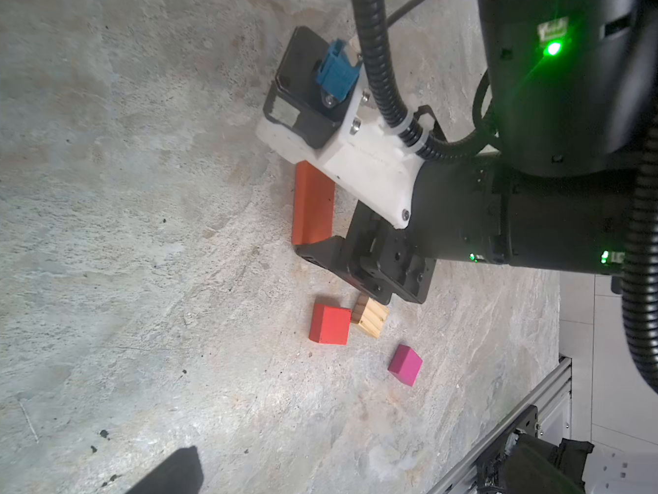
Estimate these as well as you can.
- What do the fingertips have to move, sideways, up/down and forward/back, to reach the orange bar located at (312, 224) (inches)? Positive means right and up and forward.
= -1.2, 0.1, 7.5
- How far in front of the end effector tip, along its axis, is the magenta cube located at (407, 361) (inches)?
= 8.3
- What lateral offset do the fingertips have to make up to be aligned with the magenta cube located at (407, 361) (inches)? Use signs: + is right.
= 2.4
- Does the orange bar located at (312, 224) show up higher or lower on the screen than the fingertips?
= higher
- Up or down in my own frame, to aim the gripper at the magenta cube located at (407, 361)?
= down
